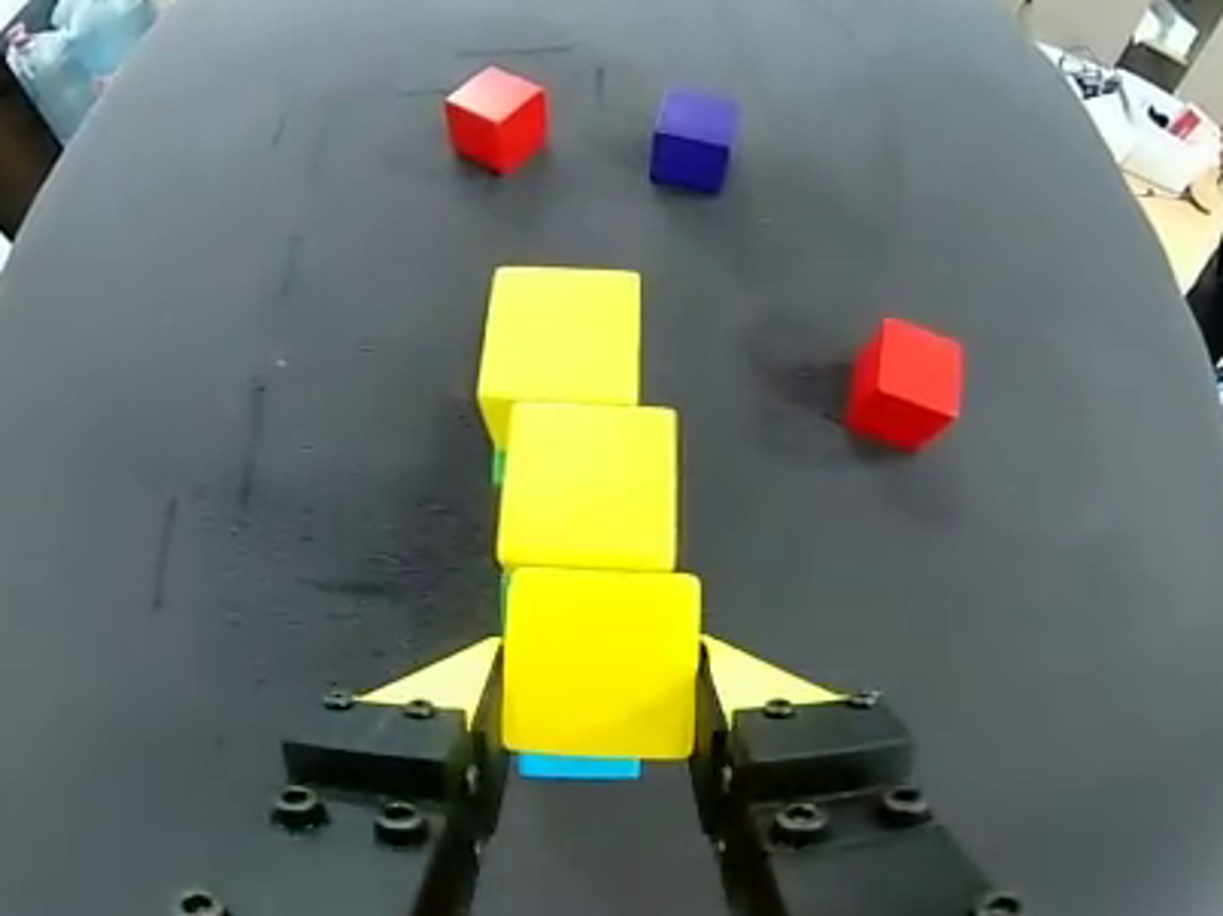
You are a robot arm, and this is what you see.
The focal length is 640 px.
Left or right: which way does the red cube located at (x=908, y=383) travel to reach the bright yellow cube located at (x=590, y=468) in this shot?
left
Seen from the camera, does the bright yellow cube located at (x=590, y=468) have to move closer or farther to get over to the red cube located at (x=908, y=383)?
farther
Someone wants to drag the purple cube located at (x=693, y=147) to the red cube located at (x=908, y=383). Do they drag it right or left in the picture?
right
